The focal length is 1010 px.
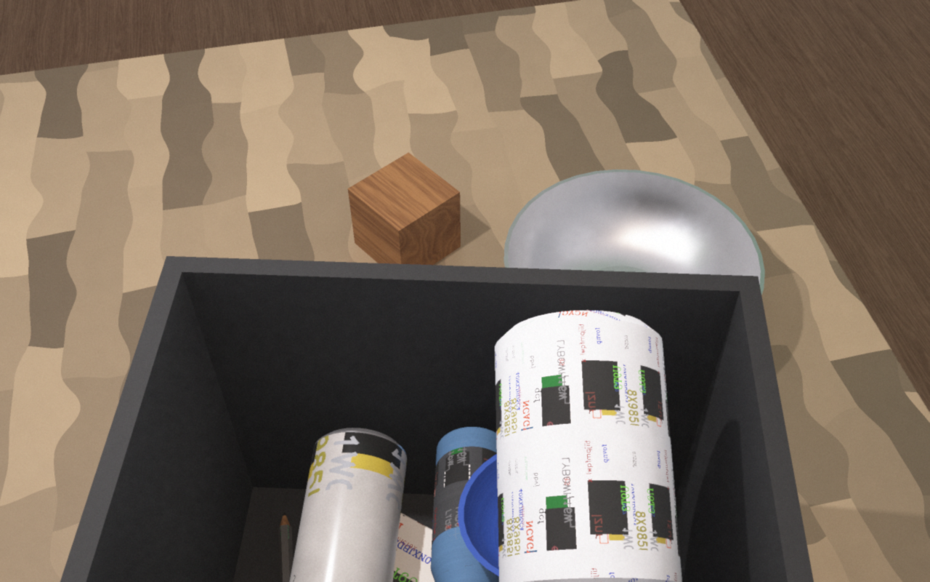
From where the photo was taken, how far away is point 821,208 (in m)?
2.09

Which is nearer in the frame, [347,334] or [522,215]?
[347,334]

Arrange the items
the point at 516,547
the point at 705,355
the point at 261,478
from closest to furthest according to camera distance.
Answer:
1. the point at 516,547
2. the point at 705,355
3. the point at 261,478

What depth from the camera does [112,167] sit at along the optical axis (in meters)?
0.88

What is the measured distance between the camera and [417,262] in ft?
2.59

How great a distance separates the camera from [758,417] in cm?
45.5

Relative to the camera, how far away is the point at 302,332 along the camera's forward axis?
1.783ft

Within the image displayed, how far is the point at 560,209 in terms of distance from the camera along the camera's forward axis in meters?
0.80

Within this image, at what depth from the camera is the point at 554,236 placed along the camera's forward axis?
0.80 meters

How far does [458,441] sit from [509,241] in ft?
0.70

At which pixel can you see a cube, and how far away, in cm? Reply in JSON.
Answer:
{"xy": [405, 214], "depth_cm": 75.8}

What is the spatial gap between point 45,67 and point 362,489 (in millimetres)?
2200

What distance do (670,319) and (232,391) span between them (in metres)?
0.26

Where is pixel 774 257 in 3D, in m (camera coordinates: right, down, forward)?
(0.249, -0.027, 0.810)

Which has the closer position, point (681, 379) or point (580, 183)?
point (681, 379)

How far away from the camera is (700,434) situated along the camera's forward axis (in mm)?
583

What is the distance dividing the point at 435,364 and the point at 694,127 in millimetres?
459

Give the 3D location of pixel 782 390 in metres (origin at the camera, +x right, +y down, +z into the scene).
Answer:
(0.228, 0.071, 0.727)
